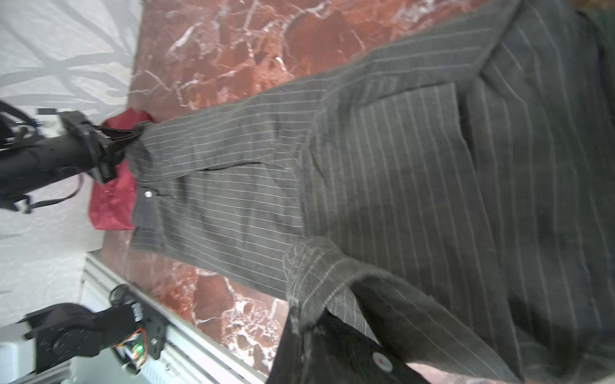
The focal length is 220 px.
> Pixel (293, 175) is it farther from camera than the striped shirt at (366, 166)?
Yes
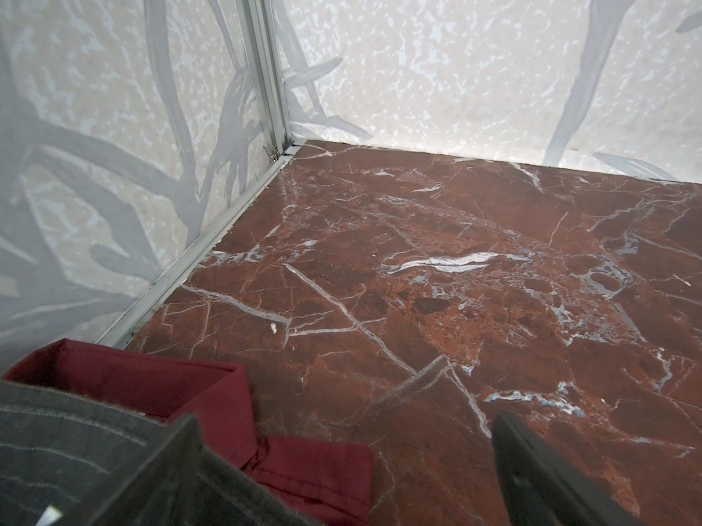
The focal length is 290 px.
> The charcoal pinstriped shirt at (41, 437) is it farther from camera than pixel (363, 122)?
No
